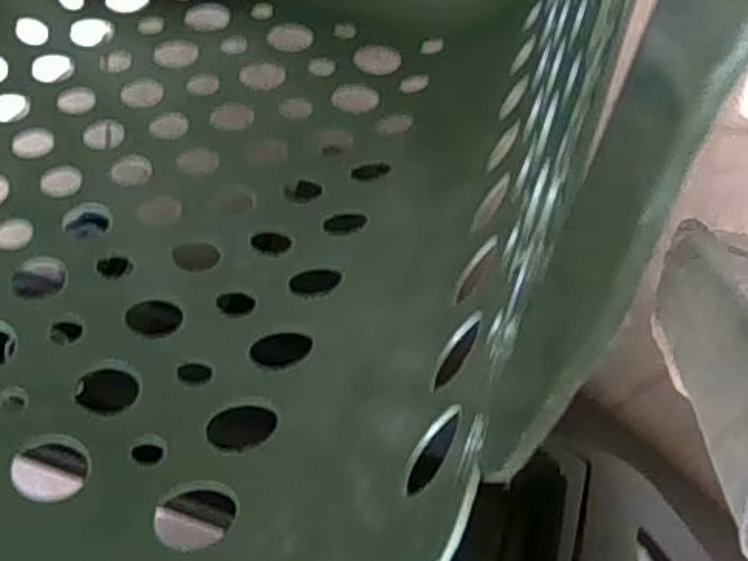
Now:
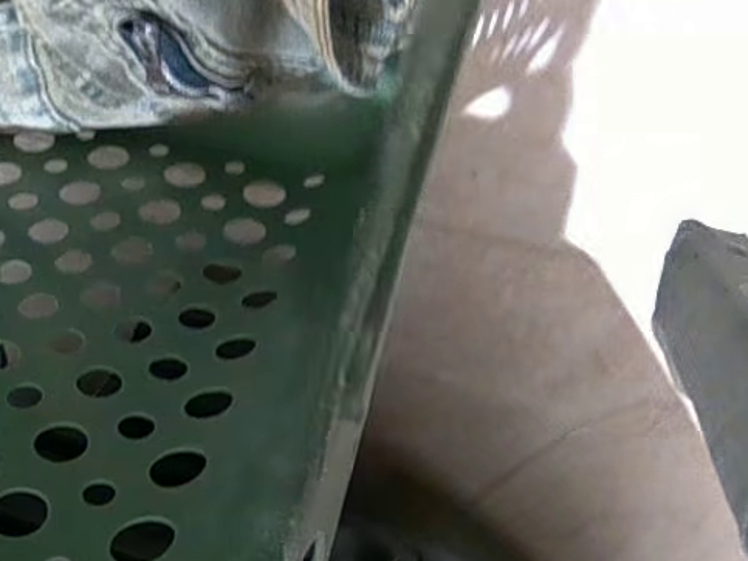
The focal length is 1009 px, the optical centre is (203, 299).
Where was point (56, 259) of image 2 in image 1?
[150, 125]
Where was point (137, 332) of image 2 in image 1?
[236, 203]
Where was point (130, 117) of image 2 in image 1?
out of view
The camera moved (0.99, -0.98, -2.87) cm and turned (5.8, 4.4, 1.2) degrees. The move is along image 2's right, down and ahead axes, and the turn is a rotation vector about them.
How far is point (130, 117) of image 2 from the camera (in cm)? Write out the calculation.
Same point in image 1: out of view, so can't triangulate
Depth by eye ≈ 38.1 cm
